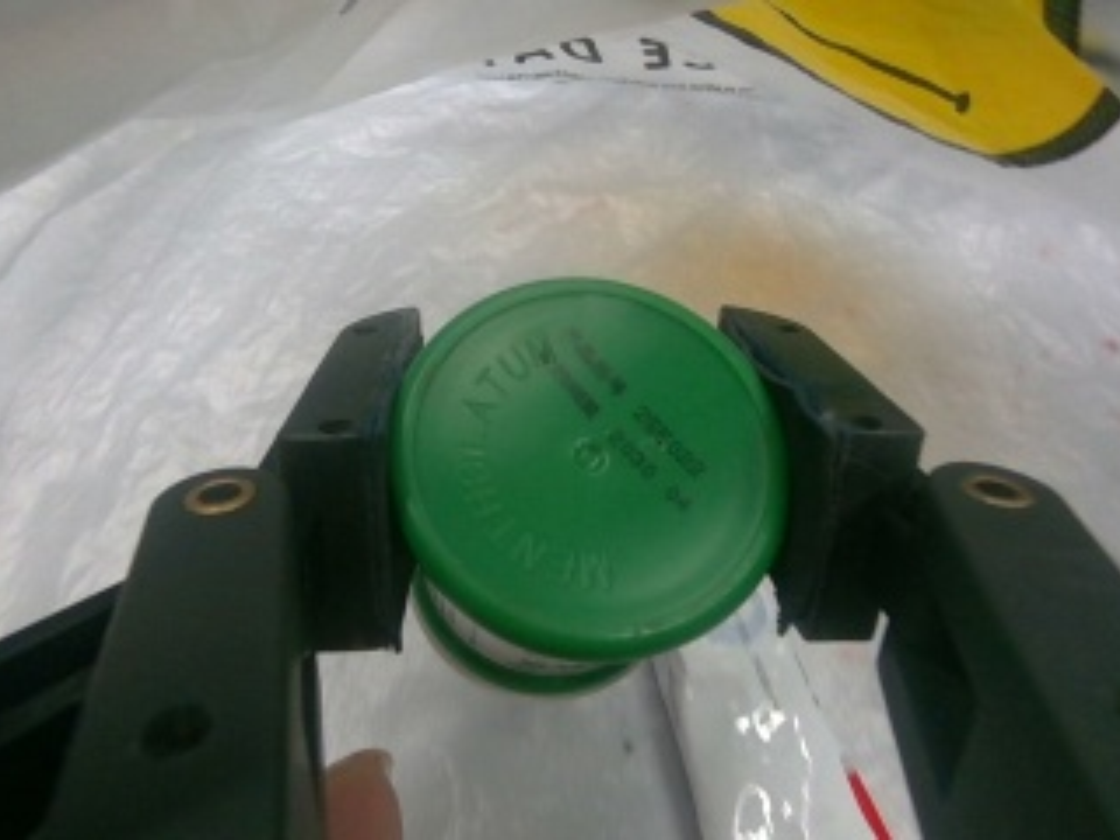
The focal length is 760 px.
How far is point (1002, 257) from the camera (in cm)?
22.6
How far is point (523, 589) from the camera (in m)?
0.079
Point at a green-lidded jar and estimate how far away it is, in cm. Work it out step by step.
Position in the image: (593, 449)
Edge pixels: (555, 282), (625, 671)
Span in the image = √((625 - 555)² + (671 - 282)²) = 395 px
Real span ≈ 4.7 cm
Depth = focal length · real span / span in the image = 760 · 4.7 / 395 = 9.0 cm
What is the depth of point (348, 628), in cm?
8.4
